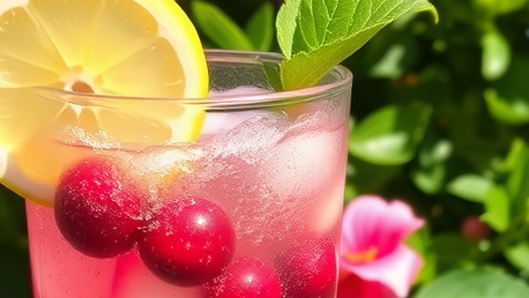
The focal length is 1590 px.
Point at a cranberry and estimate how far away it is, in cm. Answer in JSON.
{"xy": [97, 208], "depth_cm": 31.9}
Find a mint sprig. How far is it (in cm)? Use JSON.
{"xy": [336, 24], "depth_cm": 33.1}
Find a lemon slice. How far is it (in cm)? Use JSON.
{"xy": [73, 72], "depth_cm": 34.7}
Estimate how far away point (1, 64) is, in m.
0.34
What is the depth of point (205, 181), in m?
0.33
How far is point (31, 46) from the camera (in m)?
0.34
